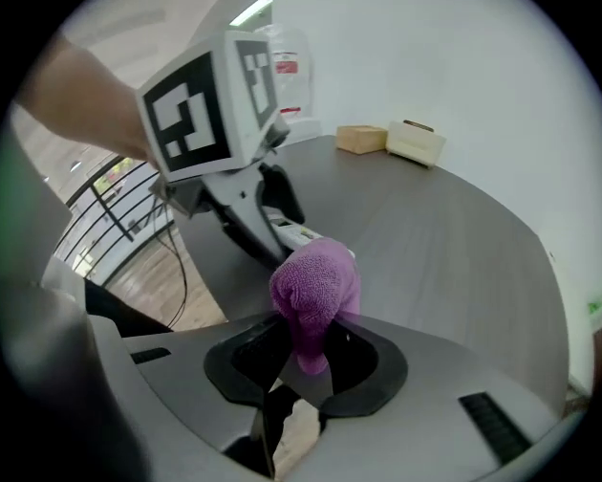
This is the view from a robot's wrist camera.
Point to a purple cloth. x=315, y=284
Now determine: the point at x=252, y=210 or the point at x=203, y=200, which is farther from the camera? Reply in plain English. Of the point at x=252, y=210 and the point at x=203, y=200, the more distant from the viewpoint is the point at x=252, y=210.
